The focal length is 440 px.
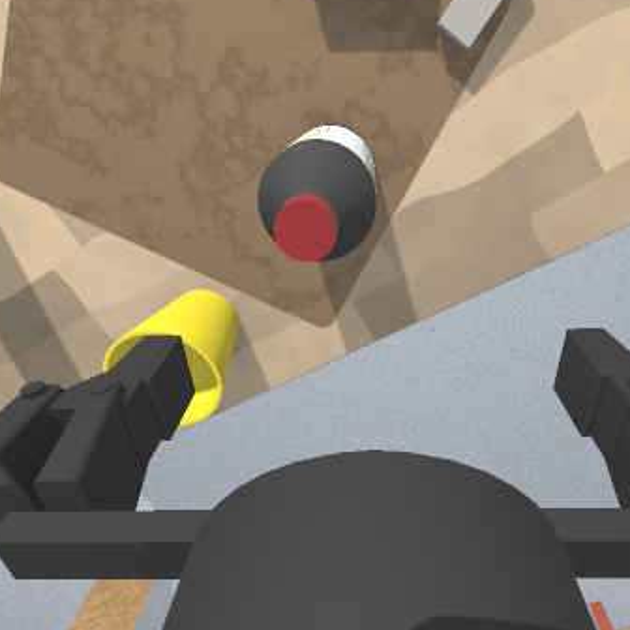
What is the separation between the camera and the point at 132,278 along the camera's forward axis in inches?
16.92

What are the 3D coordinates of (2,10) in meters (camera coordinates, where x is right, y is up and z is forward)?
(-0.217, 0.215, 0.340)

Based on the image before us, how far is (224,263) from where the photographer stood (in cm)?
41.1

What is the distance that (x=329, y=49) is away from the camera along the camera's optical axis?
321 mm

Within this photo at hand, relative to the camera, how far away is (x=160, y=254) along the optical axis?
1.358 ft

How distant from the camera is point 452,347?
116.6 centimetres

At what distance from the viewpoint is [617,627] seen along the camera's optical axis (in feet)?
5.50

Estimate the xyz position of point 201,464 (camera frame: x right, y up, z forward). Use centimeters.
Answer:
(-35.4, -48.2, 147.6)

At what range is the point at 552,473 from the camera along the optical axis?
52.53 inches

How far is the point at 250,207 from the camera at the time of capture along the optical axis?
38.3 centimetres
